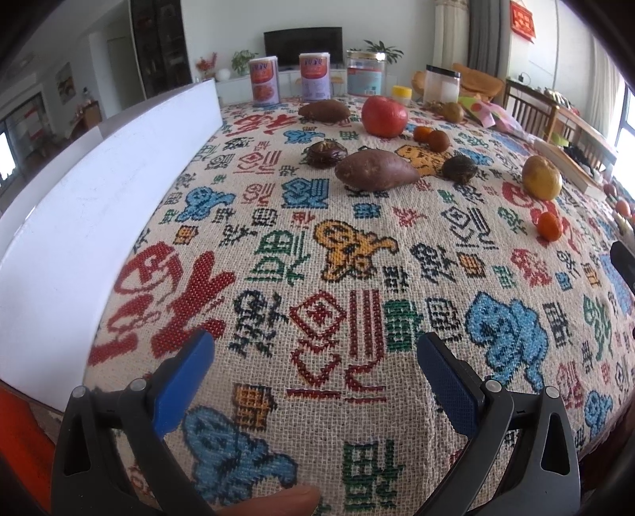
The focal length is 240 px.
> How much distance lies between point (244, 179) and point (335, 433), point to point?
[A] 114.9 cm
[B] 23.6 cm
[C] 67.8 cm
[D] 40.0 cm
B
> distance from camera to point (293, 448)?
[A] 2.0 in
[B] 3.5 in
B
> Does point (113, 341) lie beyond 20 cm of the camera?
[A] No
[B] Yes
A
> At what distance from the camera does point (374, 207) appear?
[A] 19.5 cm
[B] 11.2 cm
A
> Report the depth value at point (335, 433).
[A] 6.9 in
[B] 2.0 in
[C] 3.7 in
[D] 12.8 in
C
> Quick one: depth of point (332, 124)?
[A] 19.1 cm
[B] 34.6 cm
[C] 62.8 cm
B
